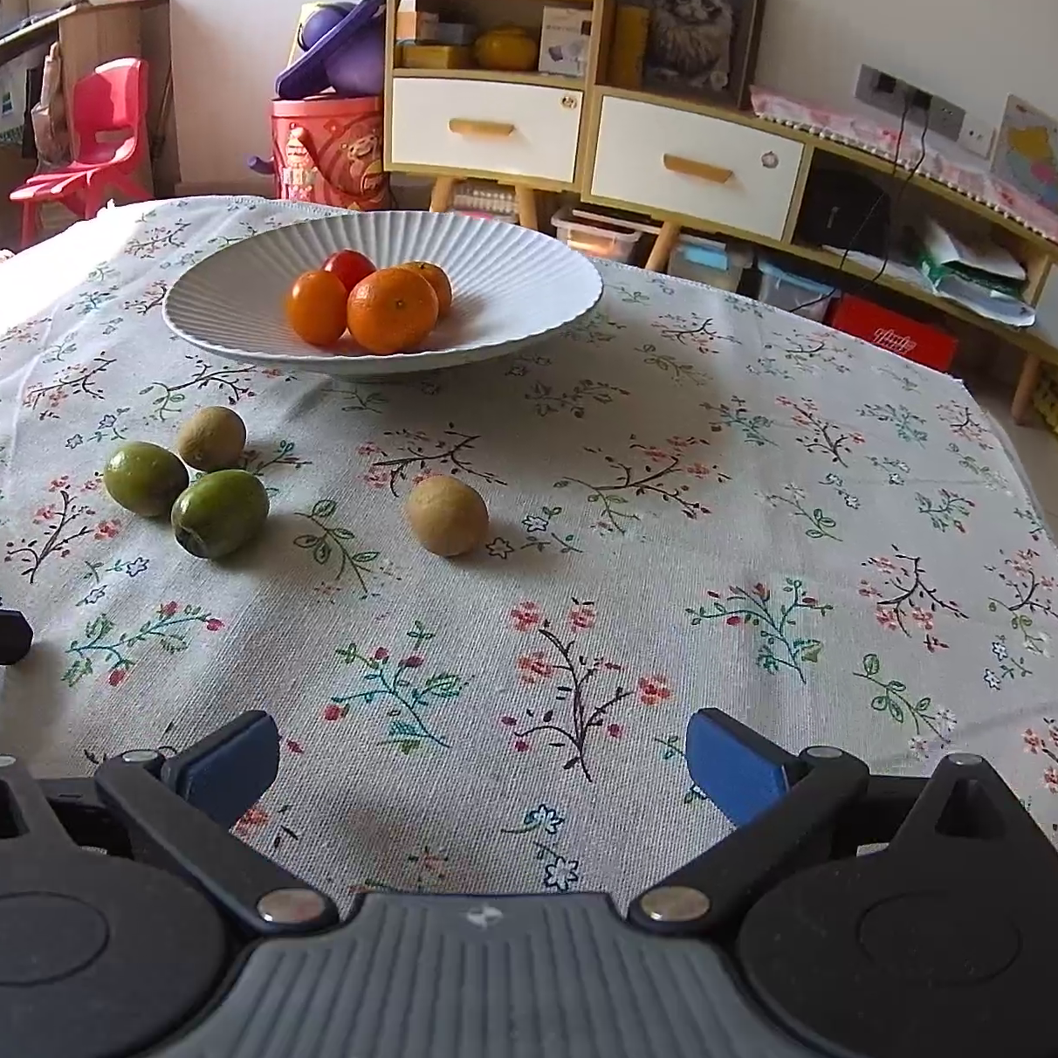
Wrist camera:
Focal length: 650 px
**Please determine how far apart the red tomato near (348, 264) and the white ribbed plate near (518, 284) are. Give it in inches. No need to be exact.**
Roughly 3 inches.

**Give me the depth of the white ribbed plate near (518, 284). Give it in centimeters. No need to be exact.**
Roughly 31 centimeters.

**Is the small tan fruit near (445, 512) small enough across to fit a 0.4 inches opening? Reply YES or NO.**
NO.

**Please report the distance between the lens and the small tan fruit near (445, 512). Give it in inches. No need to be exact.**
Roughly 8 inches.

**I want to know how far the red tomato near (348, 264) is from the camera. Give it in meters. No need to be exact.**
Roughly 0.29 meters.

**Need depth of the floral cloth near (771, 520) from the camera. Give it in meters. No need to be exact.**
Roughly 0.24 meters.

